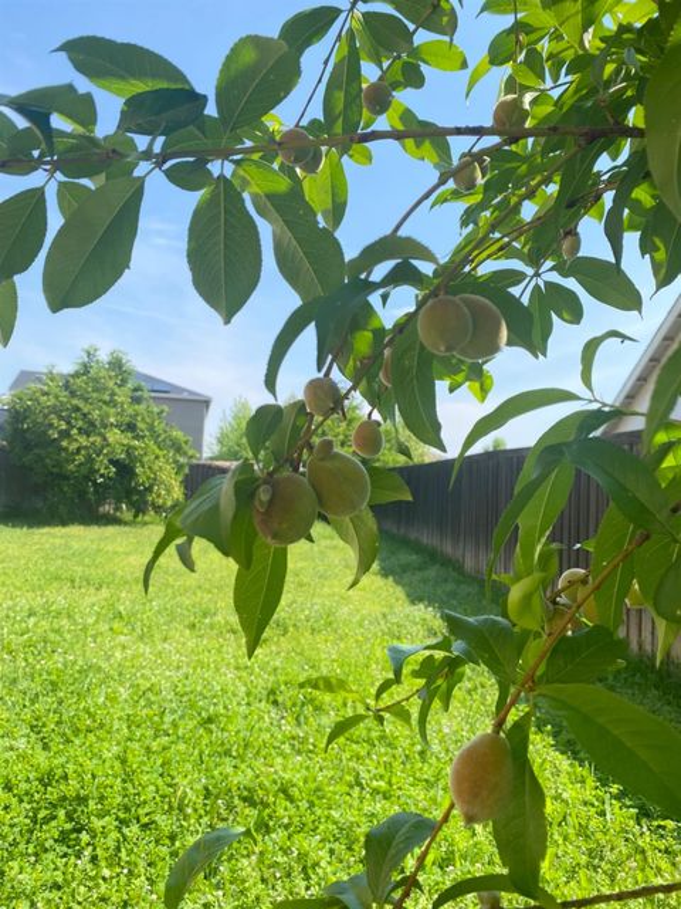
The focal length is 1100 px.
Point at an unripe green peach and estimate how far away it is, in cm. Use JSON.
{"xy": [481, 779], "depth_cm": 51.1}
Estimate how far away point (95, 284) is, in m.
0.539
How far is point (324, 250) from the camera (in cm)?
56.4
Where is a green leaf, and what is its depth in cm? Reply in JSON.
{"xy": [522, 815], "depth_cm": 51.0}
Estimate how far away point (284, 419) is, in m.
0.526
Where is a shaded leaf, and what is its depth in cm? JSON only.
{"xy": [223, 249], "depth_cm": 56.0}
